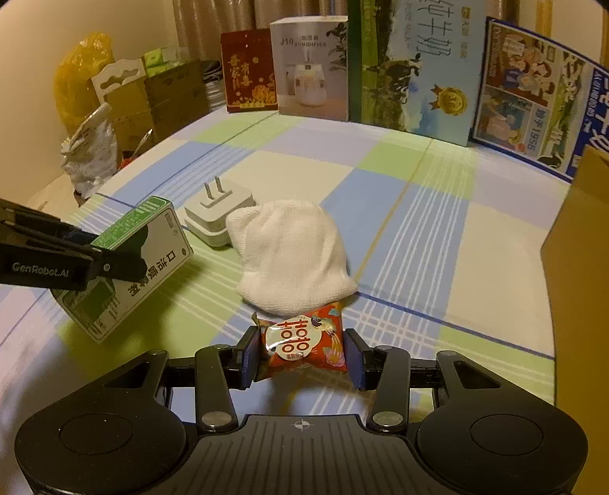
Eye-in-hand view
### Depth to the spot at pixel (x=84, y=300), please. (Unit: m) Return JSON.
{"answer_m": 0.151}

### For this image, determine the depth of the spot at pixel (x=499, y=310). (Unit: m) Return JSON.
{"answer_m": 0.193}

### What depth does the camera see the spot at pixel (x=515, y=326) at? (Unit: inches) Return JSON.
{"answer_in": 7.1}

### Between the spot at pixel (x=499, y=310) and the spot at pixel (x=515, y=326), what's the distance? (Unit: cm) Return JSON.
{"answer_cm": 1.9}

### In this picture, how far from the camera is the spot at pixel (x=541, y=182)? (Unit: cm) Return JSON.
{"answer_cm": 32.9}

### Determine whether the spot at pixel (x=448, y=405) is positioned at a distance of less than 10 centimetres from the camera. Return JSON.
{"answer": true}

